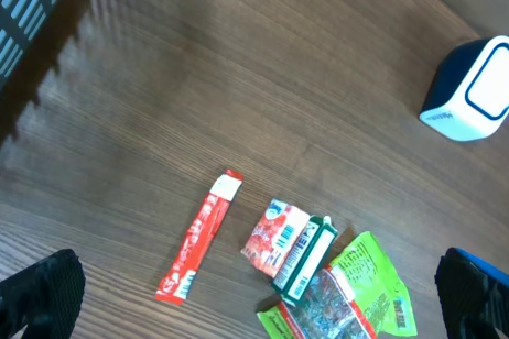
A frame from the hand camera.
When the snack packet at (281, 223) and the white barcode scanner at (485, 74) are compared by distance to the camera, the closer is the snack packet.
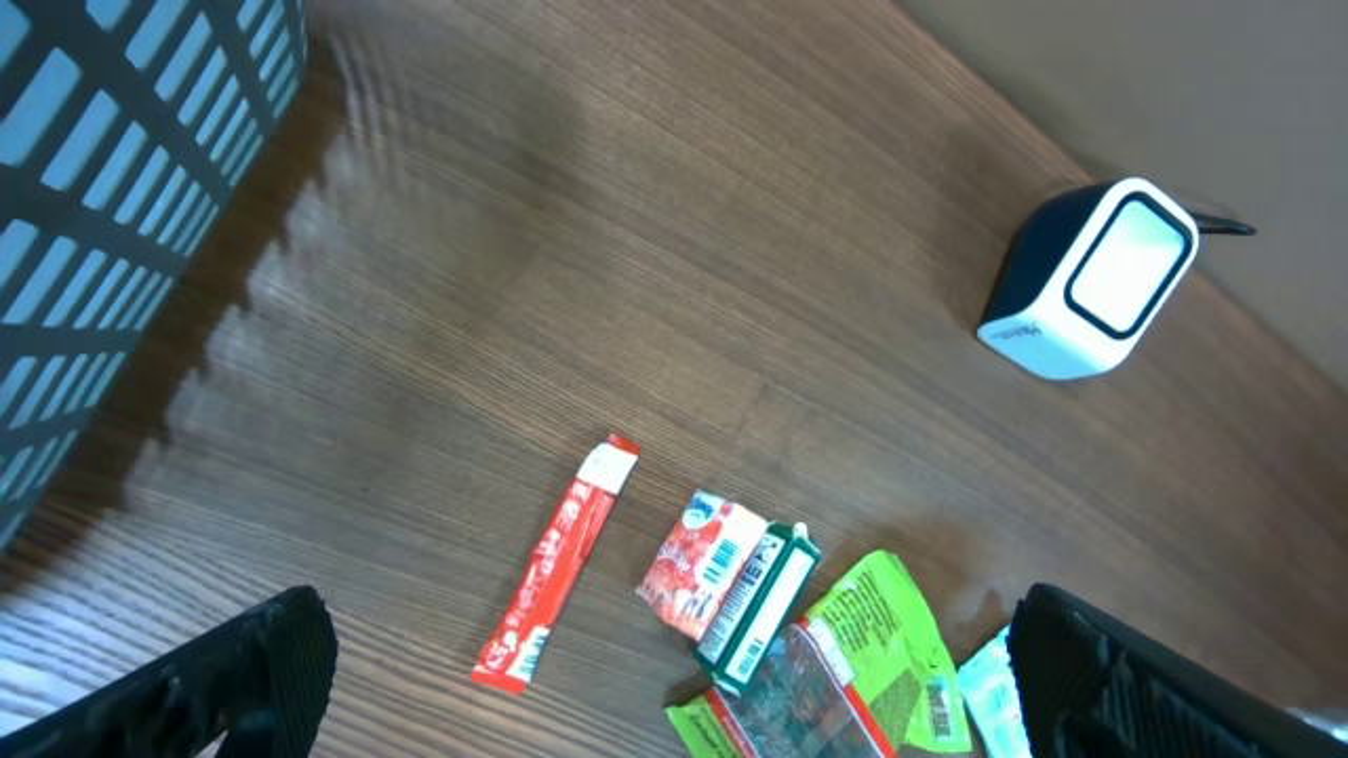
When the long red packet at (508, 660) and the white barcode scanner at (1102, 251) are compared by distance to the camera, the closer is the long red packet.
